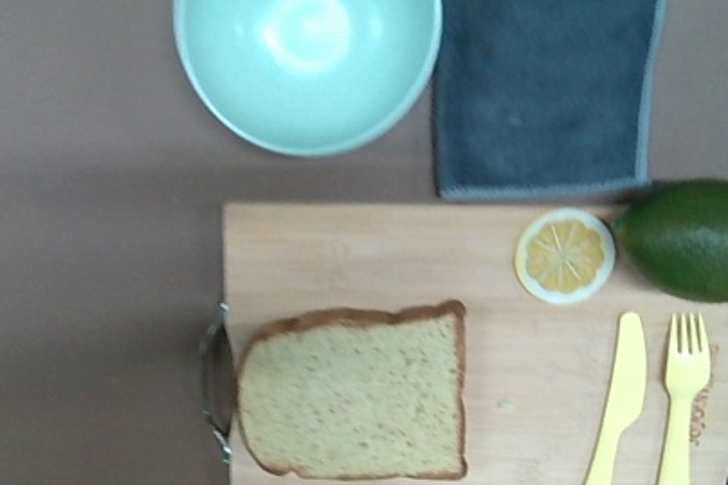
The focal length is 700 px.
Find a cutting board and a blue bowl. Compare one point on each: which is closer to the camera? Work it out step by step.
Cutting board: pixel (298, 258), depth ~ 43.1 cm
Blue bowl: pixel (309, 20), depth ~ 39.1 cm
Compare the depths: 39.1 < 43.1
Closer to the camera: blue bowl
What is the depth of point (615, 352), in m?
0.433
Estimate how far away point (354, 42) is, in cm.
38.9
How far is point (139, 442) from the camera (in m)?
0.484
